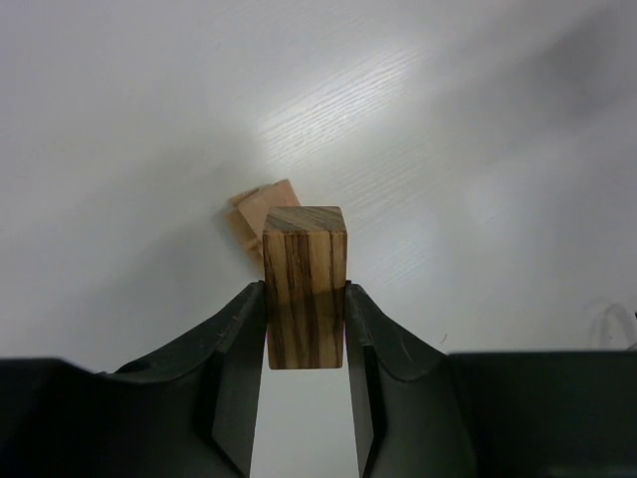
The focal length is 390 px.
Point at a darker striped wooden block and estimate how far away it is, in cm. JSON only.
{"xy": [304, 238], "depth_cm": 13.3}
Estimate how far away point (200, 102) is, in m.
0.311
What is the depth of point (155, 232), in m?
0.325
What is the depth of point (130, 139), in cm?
30.7
